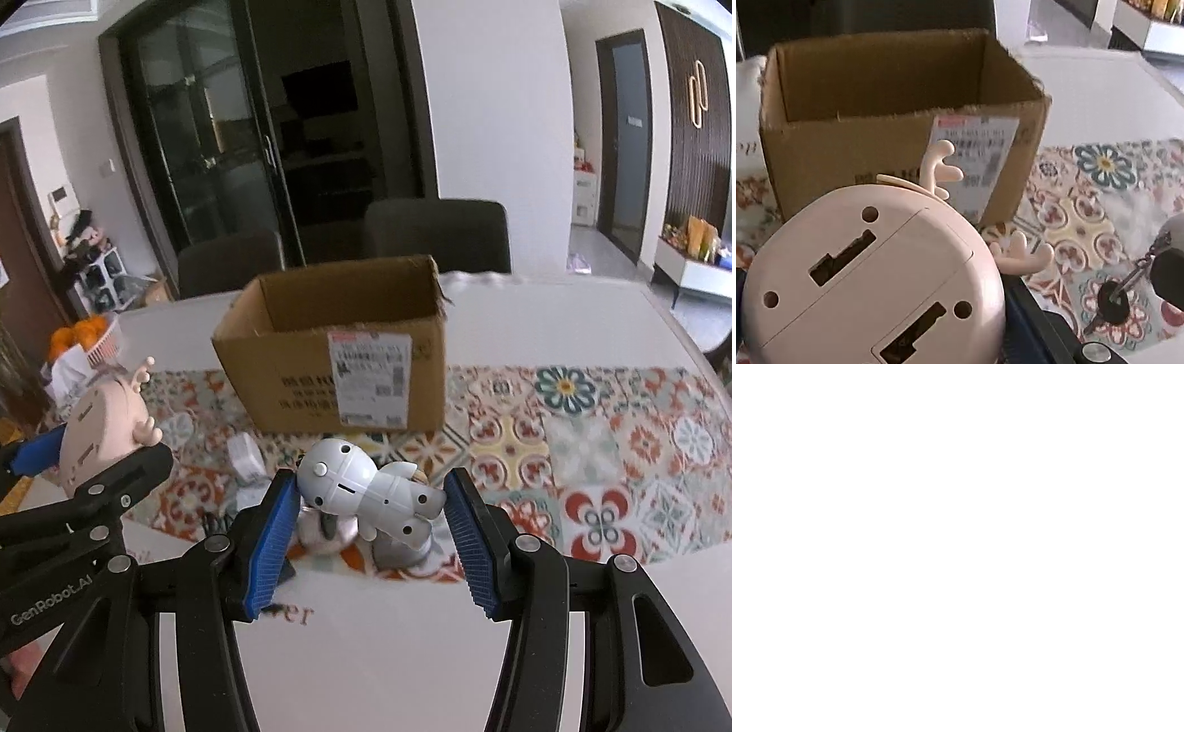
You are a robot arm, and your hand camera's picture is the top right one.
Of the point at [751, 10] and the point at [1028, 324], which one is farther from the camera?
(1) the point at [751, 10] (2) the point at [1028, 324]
1

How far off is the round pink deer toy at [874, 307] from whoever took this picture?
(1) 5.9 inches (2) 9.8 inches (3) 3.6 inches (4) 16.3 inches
3

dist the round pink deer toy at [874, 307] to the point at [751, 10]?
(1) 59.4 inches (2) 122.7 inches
2

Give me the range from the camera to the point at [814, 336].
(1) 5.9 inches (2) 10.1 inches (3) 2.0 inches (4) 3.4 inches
4

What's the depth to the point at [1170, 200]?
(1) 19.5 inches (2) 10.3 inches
1

